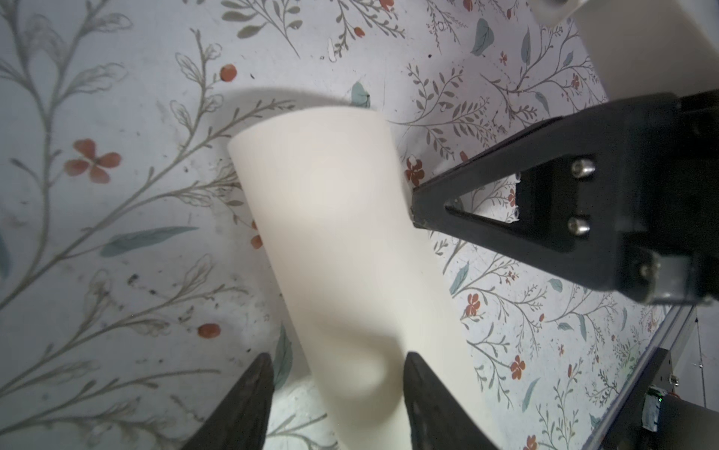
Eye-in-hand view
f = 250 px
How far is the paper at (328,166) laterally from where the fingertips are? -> 0.003 m to the left
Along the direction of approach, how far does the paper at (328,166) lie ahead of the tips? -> 0.046 m
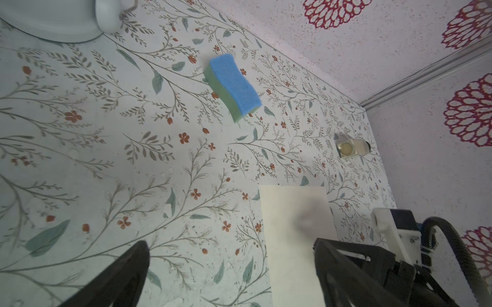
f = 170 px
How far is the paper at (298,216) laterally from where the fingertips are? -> 0.129 m to the right
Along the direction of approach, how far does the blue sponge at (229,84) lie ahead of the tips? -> 0.255 m
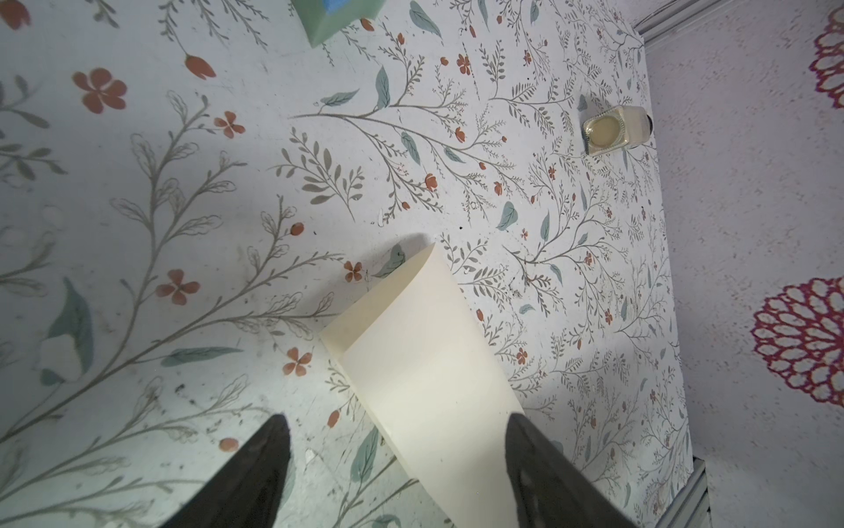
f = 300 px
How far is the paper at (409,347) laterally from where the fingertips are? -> 0.007 m to the right
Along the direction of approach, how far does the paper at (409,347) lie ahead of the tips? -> 0.058 m
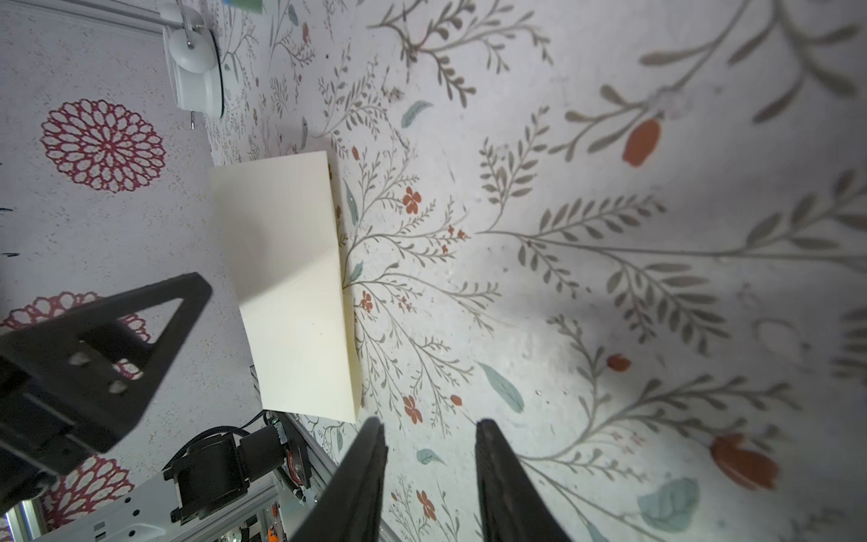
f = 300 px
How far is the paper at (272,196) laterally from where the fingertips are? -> 0.124 m to the left
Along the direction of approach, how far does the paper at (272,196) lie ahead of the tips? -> 0.177 m
